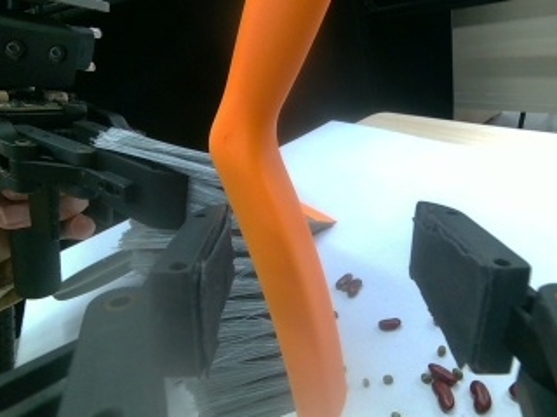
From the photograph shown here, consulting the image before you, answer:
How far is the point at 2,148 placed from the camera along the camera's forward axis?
0.145 m

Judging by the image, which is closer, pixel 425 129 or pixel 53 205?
pixel 53 205

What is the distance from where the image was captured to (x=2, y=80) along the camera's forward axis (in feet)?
0.578

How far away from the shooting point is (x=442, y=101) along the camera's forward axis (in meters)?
1.271

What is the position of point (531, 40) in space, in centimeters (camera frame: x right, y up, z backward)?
(85.0, 56.3, -123.2)

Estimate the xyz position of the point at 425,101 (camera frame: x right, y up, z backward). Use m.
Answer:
(0.505, 0.367, -1.276)

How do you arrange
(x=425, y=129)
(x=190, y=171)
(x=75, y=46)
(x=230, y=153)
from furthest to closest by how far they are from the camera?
(x=425, y=129)
(x=75, y=46)
(x=190, y=171)
(x=230, y=153)

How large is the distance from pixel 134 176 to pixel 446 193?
11.93 inches

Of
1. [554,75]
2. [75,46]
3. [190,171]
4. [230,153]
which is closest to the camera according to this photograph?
[230,153]

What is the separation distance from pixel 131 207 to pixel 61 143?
0.041 meters

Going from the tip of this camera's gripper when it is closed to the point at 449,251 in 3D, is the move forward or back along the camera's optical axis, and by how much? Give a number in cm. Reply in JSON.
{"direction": "back", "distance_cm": 3.4}

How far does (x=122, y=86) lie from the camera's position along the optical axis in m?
0.983

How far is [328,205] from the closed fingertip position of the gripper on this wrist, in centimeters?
29.5

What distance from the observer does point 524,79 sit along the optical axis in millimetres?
1309

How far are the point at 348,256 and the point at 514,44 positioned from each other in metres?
1.368

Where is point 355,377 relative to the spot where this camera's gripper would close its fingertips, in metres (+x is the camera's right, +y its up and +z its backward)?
(0.034, -0.092, -0.109)

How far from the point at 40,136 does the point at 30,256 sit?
0.269 ft

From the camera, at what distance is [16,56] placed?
17.5cm

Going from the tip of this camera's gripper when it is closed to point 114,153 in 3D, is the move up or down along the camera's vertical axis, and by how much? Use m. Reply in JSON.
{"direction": "up", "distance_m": 0.029}

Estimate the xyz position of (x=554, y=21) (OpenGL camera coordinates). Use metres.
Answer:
(0.872, 0.591, -1.159)

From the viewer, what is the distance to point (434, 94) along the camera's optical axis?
49.75 inches

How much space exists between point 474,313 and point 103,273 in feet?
1.117

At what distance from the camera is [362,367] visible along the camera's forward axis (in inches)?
8.86

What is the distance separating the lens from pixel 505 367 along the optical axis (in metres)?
0.072

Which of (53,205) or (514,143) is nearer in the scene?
(53,205)

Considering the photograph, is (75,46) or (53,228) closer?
(53,228)

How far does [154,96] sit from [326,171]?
0.720 meters
